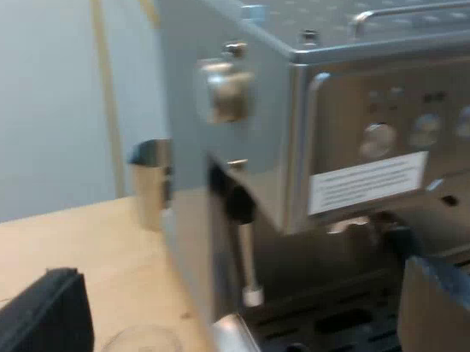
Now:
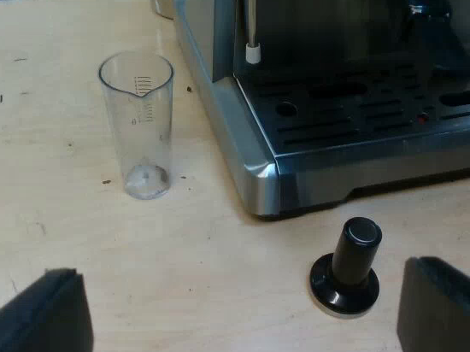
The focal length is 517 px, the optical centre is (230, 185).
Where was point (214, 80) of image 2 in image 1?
[215, 320]
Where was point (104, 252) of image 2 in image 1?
out of view
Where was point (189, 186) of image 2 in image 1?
out of view
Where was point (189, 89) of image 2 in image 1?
[185, 315]
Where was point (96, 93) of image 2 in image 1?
hidden
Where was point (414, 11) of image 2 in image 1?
hidden
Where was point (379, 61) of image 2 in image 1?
[377, 278]
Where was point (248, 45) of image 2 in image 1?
[248, 288]
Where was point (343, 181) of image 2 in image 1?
out of view
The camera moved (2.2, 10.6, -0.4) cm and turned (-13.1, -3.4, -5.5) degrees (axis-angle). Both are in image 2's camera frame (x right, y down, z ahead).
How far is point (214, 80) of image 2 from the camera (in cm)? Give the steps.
Same point in image 1: (215, 320)
Lens distortion: small
With the camera's turn undone = (215, 320) rotated by (13.1, 3.4, 5.5) degrees = (239, 198)
Parallax in y = 198 - 80 = 118 px
Pixels from centre = 198 - 185 = 13 px
Depth = (focal length * move down - pixels from centre * move ahead) / parallax = (517 * 10.6 - 13 * (-0.4)) / 118 = (5480.2 - (-5.2)) / 118 = 5485.4 / 118 = 46.5 cm
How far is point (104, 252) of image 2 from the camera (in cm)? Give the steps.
Same point in image 1: out of view, so can't triangulate
Depth by eye ~ 39.0 cm
